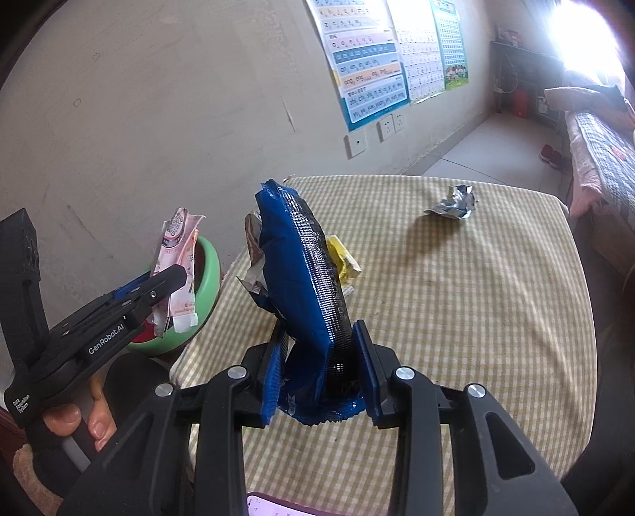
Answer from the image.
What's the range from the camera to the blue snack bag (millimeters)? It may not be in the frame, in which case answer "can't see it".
99 mm

